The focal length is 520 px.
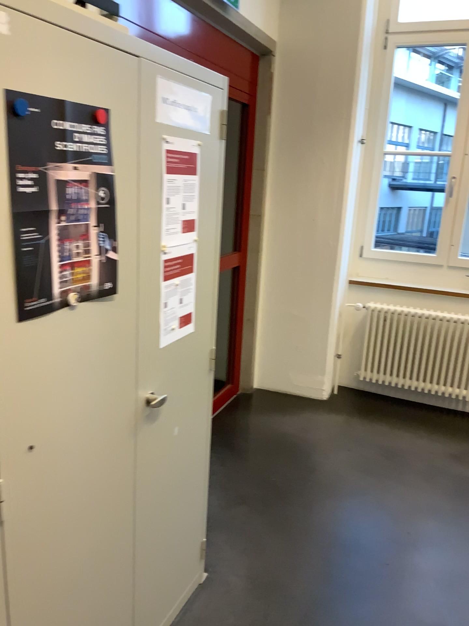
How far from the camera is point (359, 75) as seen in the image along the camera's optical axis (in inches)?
133

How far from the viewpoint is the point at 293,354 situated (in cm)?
393

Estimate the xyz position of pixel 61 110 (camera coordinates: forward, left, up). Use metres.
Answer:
(1.02, 0.34, 0.38)

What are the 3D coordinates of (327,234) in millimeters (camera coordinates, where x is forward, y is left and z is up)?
(3654, -659, 501)

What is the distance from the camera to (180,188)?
1.51 metres

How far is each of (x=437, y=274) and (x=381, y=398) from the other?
1.04 metres

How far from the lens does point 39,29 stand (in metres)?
0.96

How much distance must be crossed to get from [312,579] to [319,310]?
199cm

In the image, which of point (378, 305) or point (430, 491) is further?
point (378, 305)

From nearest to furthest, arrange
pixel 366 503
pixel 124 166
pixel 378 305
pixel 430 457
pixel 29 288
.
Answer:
pixel 29 288 < pixel 124 166 < pixel 366 503 < pixel 430 457 < pixel 378 305

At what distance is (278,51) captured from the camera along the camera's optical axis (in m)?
3.47

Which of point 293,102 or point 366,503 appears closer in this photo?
point 366,503

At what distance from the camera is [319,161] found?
3.56 m

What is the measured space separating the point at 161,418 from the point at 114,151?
0.81 meters

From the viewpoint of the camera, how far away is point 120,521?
57.0 inches

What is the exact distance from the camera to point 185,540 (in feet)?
6.23

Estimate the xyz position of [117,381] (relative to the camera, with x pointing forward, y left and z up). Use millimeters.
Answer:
(1336, 299, -193)

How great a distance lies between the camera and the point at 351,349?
4027 mm

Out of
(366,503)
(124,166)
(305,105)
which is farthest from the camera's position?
(305,105)

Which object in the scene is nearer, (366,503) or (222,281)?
(366,503)

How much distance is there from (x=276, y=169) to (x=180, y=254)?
2.30 meters

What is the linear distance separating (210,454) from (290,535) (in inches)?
31.5

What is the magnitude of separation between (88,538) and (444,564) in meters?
1.69
